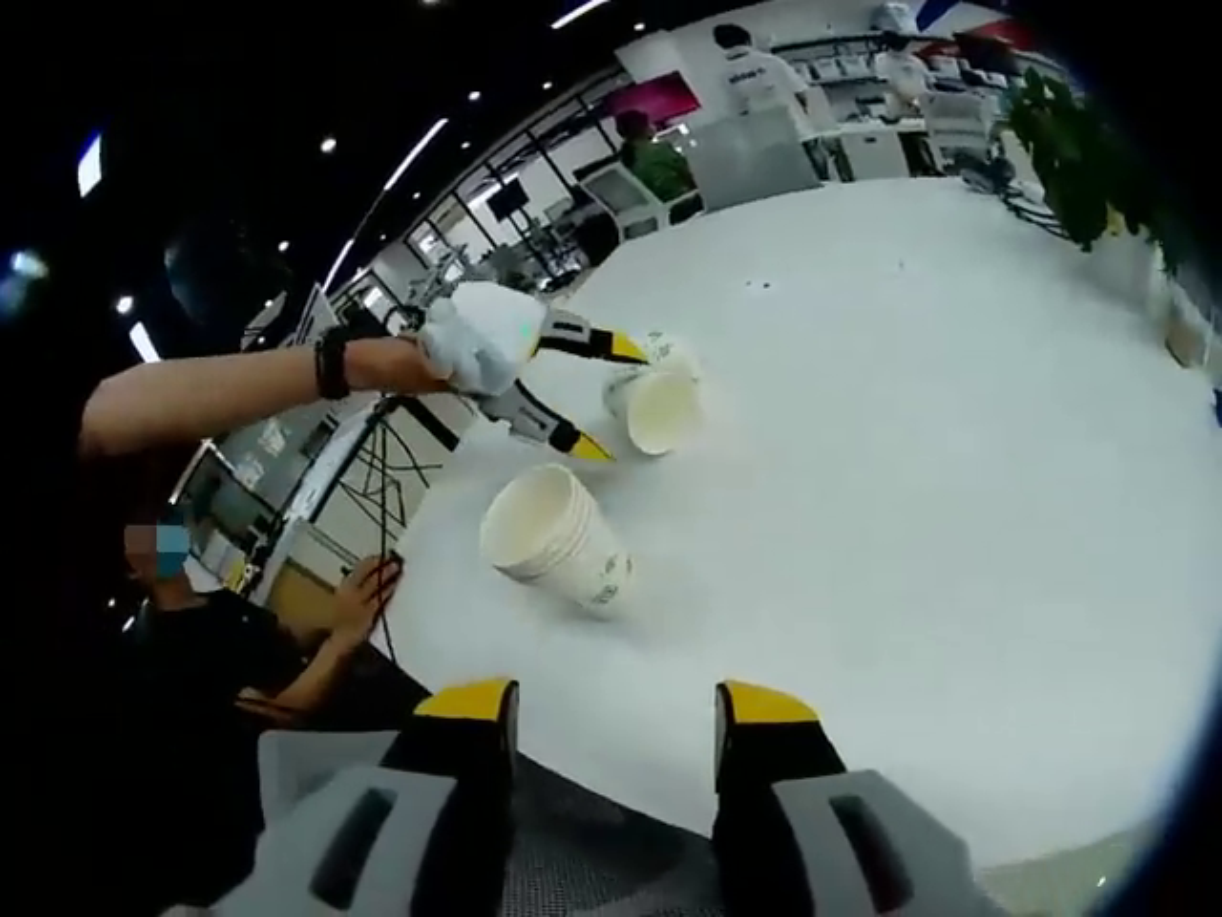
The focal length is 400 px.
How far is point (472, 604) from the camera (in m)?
0.39
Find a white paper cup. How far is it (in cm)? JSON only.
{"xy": [655, 402], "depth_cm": 35.8}
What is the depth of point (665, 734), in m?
0.21
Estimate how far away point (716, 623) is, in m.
0.25
